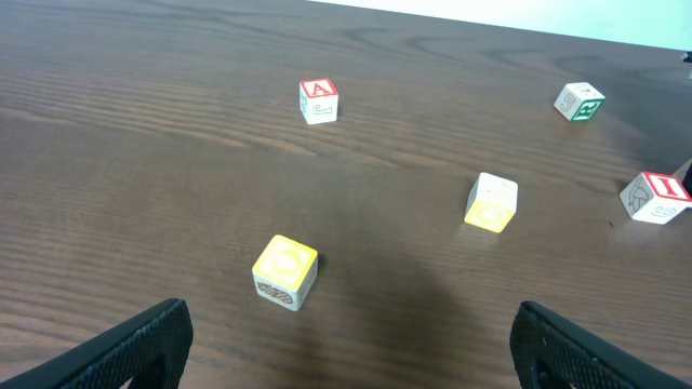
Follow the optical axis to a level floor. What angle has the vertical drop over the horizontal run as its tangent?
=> around 49°
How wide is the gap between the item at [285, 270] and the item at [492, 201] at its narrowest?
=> around 0.125 meters
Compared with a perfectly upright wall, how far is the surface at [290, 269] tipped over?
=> around 87°
